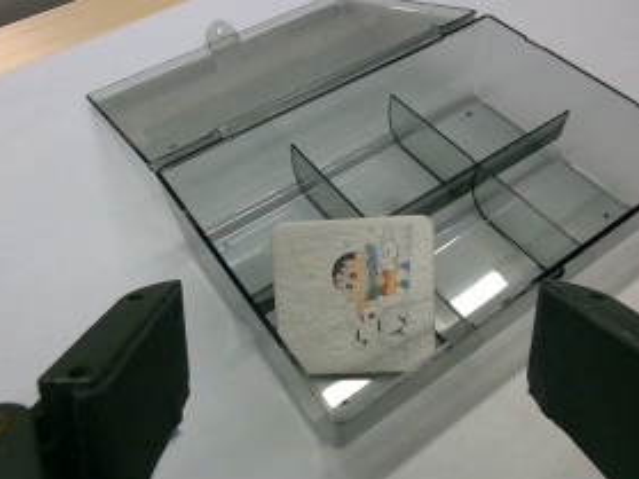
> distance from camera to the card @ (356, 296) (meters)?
I'd estimate 0.181 m.
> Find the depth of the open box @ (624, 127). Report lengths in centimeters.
Around 21.8 cm.
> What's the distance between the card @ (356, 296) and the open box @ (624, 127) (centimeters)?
They're about 14.6 cm apart.
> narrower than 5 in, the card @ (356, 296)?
yes
